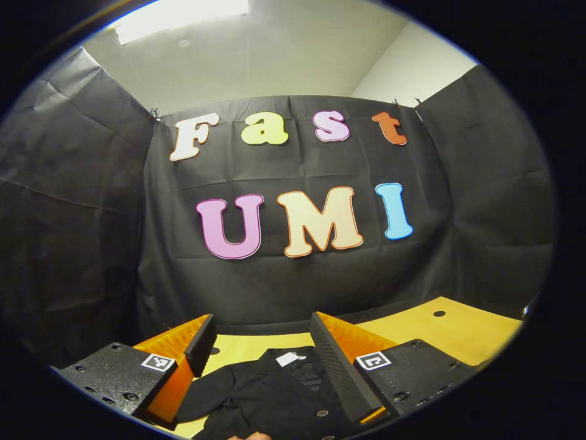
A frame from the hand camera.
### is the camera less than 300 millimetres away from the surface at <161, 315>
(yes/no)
no

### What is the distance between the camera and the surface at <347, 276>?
752 millimetres

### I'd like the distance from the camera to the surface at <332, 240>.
772 millimetres

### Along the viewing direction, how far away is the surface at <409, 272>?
767 millimetres

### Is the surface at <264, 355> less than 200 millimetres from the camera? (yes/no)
no

